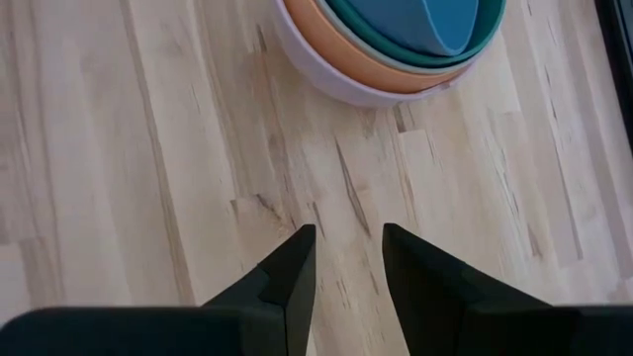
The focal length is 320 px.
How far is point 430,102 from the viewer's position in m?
0.35

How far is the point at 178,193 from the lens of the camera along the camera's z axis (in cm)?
26.4

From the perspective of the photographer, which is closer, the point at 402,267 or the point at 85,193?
the point at 402,267

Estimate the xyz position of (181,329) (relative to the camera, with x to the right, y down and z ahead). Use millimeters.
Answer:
(-15, 16, 34)

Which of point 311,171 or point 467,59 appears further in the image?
point 311,171

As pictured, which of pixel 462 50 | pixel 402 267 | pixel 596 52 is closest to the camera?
pixel 402 267

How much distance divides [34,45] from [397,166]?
32.2 cm

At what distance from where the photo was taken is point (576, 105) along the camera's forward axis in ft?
1.37

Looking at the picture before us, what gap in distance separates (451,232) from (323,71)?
0.22 m

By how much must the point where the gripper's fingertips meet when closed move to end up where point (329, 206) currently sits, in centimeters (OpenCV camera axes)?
(0.0, 0.6, 19.2)

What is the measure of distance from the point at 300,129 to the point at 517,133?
268 millimetres

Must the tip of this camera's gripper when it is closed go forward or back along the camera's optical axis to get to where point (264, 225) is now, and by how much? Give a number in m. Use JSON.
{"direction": "forward", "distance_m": 0.173}

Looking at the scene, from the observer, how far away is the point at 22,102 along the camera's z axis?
23.7cm

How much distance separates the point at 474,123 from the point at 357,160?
0.505 ft

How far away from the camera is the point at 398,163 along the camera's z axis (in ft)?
1.07

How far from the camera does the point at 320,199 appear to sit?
30.0 centimetres

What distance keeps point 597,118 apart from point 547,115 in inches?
3.65

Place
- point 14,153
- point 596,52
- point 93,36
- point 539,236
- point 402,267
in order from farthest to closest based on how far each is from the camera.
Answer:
1. point 596,52
2. point 539,236
3. point 93,36
4. point 14,153
5. point 402,267

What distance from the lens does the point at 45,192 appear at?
9.32 inches

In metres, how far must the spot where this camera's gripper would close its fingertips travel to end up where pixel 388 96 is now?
0.14

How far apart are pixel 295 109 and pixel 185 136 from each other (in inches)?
3.95

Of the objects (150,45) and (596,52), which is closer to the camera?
(150,45)

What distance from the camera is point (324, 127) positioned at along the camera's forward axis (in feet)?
1.01

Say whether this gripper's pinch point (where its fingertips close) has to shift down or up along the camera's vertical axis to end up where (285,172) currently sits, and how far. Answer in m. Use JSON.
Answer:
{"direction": "up", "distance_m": 0.026}

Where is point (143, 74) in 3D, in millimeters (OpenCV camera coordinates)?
(-145, -88, 264)

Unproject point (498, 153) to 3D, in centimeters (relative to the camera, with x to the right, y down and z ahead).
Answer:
(20.9, -3.1, 37.0)

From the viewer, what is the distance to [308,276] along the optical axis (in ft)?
0.26
